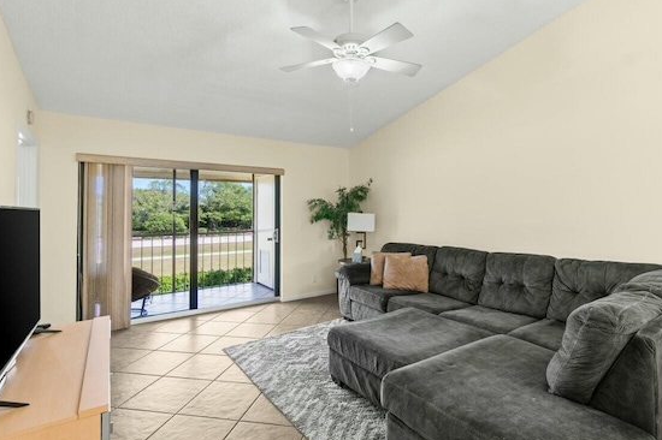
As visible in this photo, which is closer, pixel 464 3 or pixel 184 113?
pixel 464 3

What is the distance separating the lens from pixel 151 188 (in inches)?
175

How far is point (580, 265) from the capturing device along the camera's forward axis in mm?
2752

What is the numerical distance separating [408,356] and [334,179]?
3796 mm

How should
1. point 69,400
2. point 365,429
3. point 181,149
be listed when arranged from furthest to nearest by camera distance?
point 181,149
point 365,429
point 69,400

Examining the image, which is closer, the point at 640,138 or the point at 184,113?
the point at 640,138

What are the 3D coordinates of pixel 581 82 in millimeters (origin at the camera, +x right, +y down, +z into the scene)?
(2131, -1171, 2881)

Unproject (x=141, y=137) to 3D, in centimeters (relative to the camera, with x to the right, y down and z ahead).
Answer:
(-215, -94, 416)

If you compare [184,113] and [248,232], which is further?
[248,232]

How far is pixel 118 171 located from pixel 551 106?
177 inches

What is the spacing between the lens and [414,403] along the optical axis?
167cm

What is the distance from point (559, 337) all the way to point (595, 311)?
1.12 m

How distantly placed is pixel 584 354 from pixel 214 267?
194 inches

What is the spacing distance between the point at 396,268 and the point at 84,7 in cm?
335

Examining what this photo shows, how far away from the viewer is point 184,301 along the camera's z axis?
495 cm

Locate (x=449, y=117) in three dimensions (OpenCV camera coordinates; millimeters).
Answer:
(1389, -1205, 4060)

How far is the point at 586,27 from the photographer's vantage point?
9.27ft

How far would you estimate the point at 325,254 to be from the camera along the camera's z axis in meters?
5.61

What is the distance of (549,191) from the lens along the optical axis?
316cm

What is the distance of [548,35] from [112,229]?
15.8 feet

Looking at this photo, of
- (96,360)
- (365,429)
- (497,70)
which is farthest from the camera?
(497,70)

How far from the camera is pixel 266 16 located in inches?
103

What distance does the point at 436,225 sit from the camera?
14.1ft
